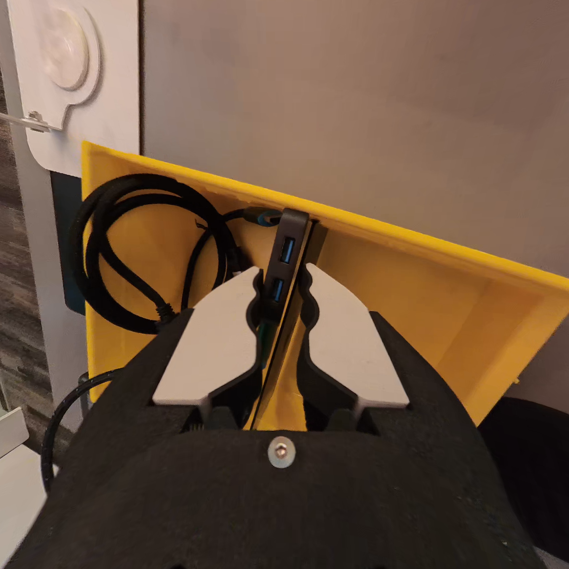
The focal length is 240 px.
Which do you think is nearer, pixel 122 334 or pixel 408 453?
pixel 408 453

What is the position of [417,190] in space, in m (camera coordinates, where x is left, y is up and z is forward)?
(-0.102, 0.072, 0.183)

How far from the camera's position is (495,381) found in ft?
0.513

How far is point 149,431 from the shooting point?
0.056 m

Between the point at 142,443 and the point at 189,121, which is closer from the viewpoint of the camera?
the point at 142,443

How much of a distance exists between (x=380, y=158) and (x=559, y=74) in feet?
0.343

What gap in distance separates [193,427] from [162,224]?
0.621 ft

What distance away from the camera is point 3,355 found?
2.041m

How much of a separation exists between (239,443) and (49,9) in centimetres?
40.0

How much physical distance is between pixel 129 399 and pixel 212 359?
2.2 centimetres

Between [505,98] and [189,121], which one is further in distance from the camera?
[189,121]

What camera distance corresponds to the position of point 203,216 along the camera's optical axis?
20.7 cm

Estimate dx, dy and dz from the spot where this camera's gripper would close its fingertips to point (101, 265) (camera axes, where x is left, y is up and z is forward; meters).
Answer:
(0.131, 0.005, 0.029)

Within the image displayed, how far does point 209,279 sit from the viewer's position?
26.2cm

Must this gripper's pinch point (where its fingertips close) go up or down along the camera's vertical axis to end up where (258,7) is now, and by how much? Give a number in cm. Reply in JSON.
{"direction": "up", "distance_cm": 20.2}

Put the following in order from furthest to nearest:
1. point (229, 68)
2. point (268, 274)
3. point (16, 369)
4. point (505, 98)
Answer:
point (16, 369)
point (229, 68)
point (505, 98)
point (268, 274)

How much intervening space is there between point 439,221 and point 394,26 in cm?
13.5

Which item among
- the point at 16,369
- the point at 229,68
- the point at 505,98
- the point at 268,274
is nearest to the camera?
the point at 268,274

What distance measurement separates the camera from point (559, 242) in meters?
0.165

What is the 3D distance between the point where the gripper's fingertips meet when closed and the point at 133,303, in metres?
0.147

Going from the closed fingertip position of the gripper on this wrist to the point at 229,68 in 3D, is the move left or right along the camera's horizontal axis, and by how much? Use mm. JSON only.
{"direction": "left", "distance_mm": 44}

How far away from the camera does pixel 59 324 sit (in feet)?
1.225

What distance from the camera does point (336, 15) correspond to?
169 millimetres

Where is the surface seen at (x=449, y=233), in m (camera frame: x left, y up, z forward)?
(-0.127, 0.039, 0.184)

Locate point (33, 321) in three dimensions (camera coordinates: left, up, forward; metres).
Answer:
(1.820, -0.272, 1.734)

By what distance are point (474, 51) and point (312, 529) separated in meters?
0.250

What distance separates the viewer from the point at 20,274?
161.7cm
